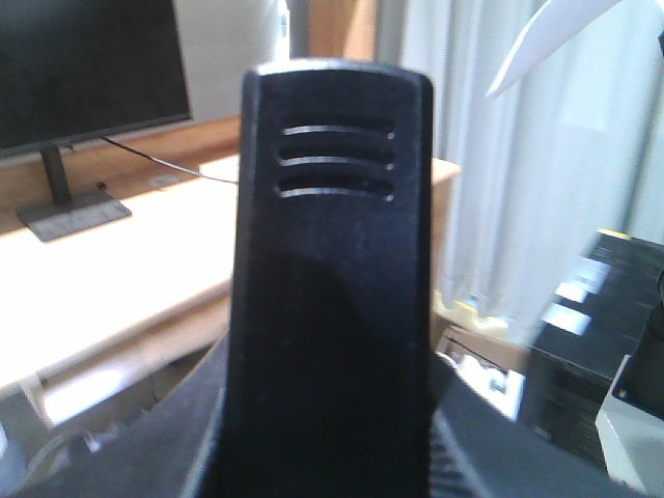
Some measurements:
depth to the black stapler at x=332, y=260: 0.079 m
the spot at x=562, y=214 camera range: 1.503 m
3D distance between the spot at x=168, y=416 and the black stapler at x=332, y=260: 0.032 m
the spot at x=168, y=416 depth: 0.073 m
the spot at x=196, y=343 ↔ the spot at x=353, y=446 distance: 0.805 m
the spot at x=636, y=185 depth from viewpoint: 1.270 m
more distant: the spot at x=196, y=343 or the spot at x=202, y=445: the spot at x=196, y=343
